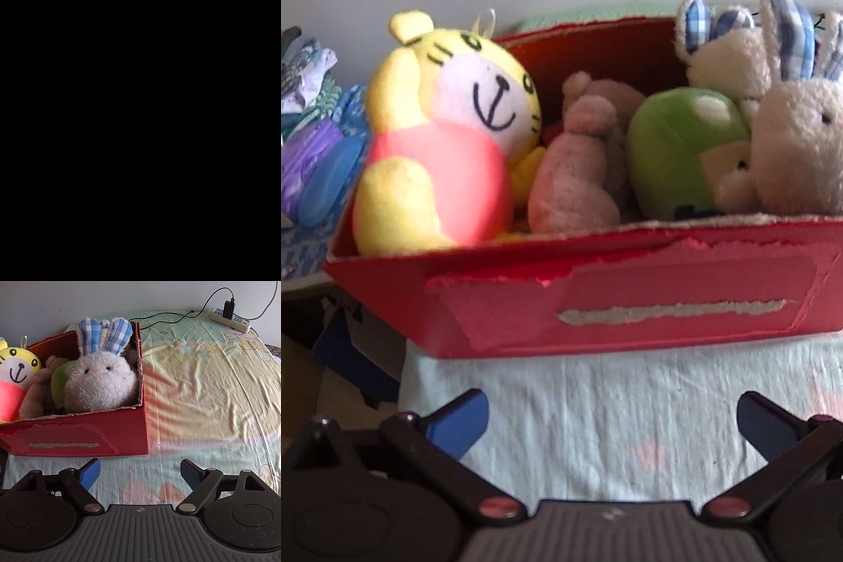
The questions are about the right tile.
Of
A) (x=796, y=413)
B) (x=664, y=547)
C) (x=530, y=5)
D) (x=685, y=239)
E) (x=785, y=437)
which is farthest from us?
(x=530, y=5)

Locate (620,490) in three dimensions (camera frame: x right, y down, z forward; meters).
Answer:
(0.032, 0.123, 0.205)

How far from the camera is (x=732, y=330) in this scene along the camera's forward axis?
0.702 ft

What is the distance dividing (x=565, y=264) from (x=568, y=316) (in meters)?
0.055

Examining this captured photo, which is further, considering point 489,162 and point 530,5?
point 530,5

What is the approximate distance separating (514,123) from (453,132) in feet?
0.151

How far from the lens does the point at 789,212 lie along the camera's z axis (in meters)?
0.138

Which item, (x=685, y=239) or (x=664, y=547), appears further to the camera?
(x=685, y=239)

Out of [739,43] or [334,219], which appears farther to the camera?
[334,219]

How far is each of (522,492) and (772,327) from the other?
18.4 cm

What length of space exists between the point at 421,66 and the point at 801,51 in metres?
0.190

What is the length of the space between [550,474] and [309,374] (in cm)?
129.0

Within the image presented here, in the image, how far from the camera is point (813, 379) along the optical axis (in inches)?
8.18

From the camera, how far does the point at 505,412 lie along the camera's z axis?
0.797ft

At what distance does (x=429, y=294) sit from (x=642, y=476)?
0.513ft

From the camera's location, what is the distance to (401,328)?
22.2 centimetres

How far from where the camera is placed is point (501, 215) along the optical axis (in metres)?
0.212

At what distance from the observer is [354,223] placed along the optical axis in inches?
5.96

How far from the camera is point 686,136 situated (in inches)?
7.02

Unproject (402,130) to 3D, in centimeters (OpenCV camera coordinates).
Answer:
(-8.1, -7.5, 17.3)

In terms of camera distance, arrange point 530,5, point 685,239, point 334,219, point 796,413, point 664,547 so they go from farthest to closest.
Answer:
point 530,5 > point 334,219 > point 796,413 > point 685,239 > point 664,547

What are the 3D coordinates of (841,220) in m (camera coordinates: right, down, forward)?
(0.106, -0.025, 0.121)

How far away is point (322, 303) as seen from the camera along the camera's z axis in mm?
780
